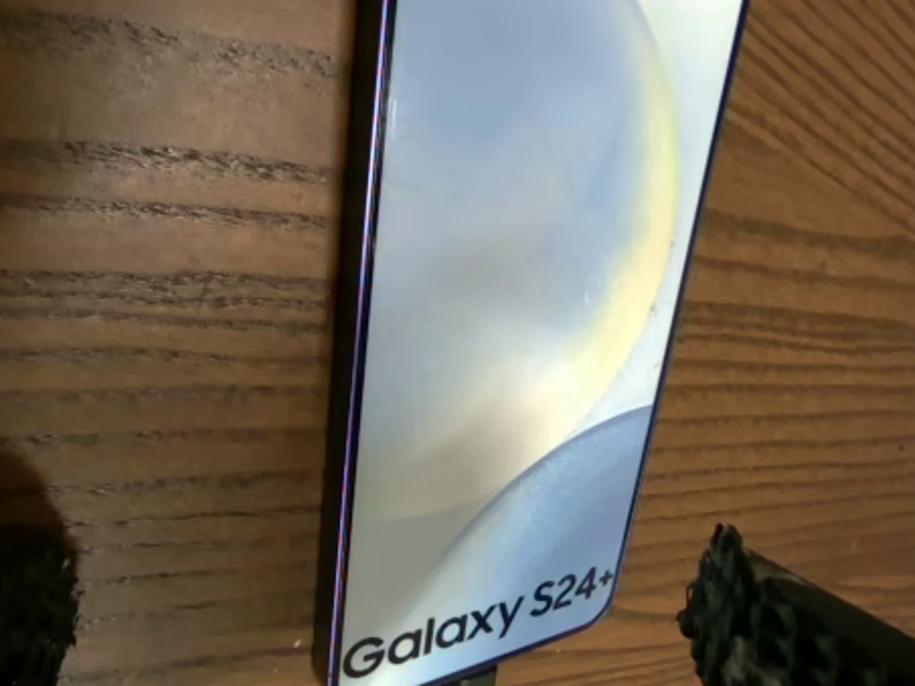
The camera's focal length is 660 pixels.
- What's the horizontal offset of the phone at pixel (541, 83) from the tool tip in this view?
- right: 24 mm
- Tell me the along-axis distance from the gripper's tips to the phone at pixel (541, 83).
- approx. 40 mm
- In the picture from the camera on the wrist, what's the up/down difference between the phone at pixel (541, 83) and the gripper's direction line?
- up: 63 mm
